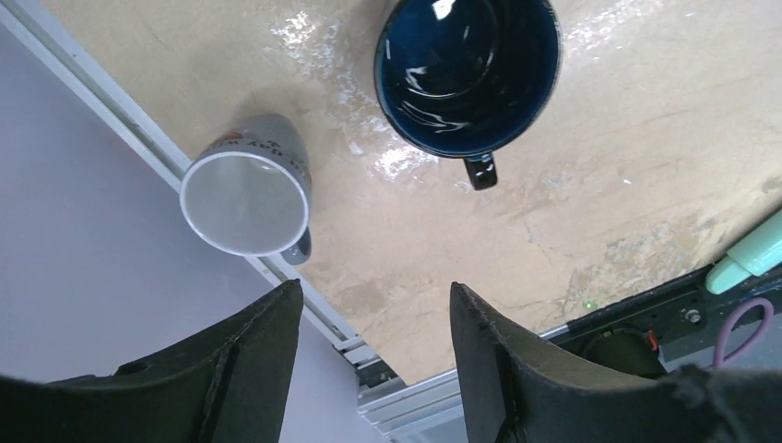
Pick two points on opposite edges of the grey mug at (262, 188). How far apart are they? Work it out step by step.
Physical size ≈ 6.6 cm
Edge pixels: (182, 185), (311, 190)
Apparent size = √((311 - 182)² + (190 - 185)²) = 129 px
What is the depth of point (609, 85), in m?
0.281
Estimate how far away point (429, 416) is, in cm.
49.7
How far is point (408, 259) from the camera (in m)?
0.360
